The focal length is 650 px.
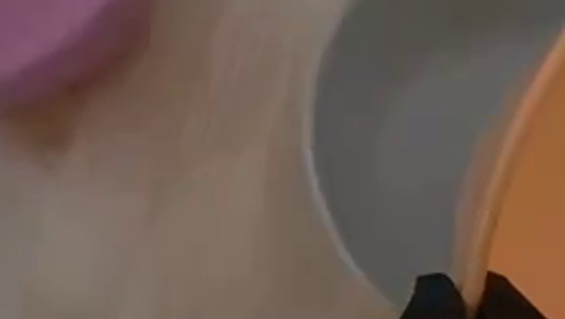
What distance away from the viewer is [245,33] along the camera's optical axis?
0.302 m

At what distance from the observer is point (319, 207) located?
0.274 metres

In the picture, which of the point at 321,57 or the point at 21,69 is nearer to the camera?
the point at 21,69

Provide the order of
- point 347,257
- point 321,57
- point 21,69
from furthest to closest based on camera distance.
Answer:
point 321,57 > point 347,257 > point 21,69

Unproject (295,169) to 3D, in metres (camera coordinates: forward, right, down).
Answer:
(0.285, 0.007, 0.004)

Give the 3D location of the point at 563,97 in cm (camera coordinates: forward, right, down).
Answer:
(12.3, 5.6, -1.3)

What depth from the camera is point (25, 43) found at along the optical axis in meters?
0.308

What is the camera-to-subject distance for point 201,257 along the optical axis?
282 millimetres

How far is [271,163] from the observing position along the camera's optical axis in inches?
11.28

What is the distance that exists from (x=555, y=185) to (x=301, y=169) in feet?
0.542

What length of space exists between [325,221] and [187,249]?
59 mm

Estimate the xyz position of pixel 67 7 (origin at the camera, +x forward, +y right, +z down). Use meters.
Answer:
(0.316, -0.093, -0.067)

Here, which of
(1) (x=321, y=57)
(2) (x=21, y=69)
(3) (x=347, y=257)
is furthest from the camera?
(1) (x=321, y=57)

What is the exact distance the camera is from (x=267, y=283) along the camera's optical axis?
0.902 ft

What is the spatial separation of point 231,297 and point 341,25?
5.07 inches

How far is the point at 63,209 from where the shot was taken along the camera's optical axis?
295 millimetres

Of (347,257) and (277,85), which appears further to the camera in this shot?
(277,85)

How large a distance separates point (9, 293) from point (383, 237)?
15.6 centimetres

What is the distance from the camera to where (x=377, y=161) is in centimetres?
28.0

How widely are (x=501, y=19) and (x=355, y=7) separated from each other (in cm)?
6.7

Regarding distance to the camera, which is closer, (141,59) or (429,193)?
(429,193)

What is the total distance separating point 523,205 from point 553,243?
12 mm

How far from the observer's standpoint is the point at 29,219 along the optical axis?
29.6 cm
